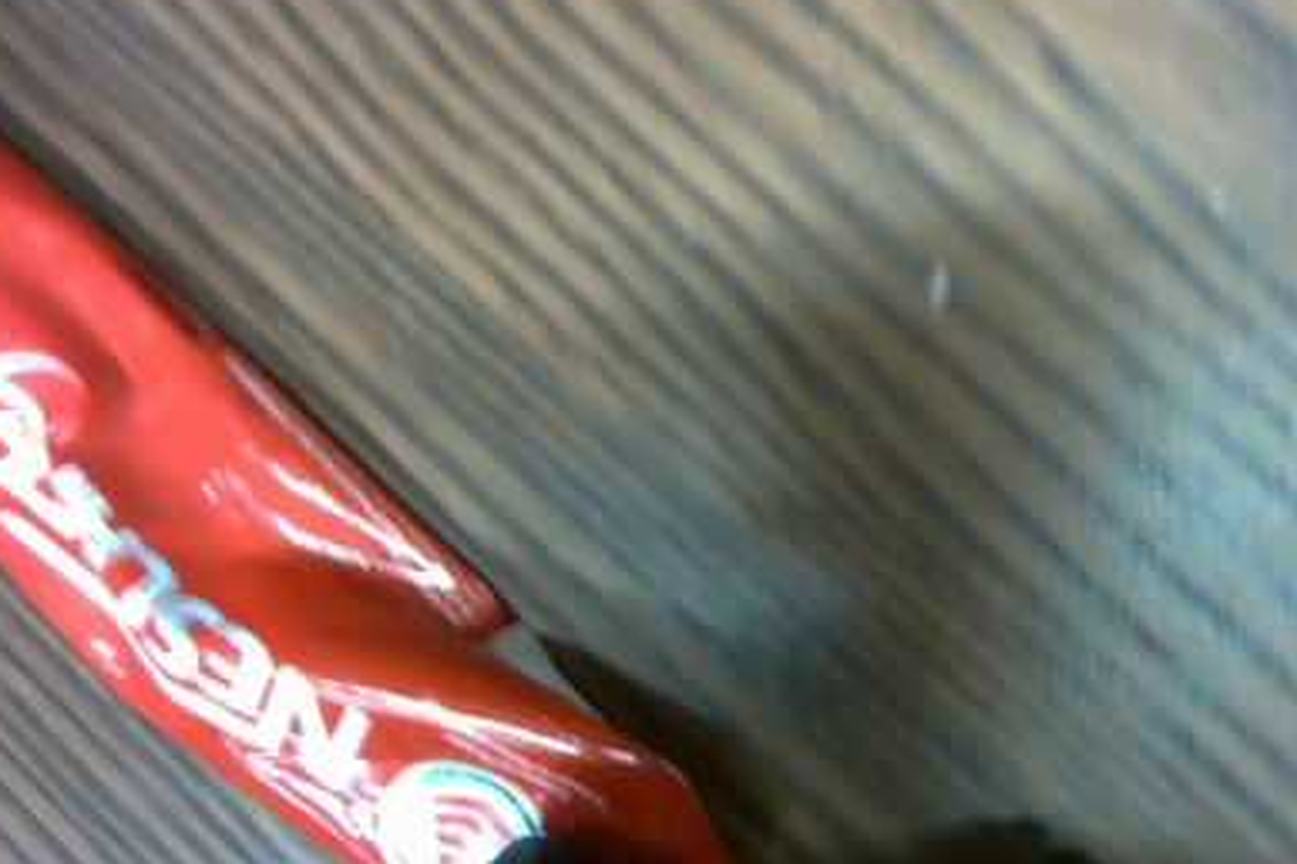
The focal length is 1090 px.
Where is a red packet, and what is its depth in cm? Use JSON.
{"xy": [236, 576], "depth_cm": 10.5}
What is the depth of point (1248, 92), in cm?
9.5
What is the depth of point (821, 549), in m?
0.100
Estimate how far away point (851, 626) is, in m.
0.100
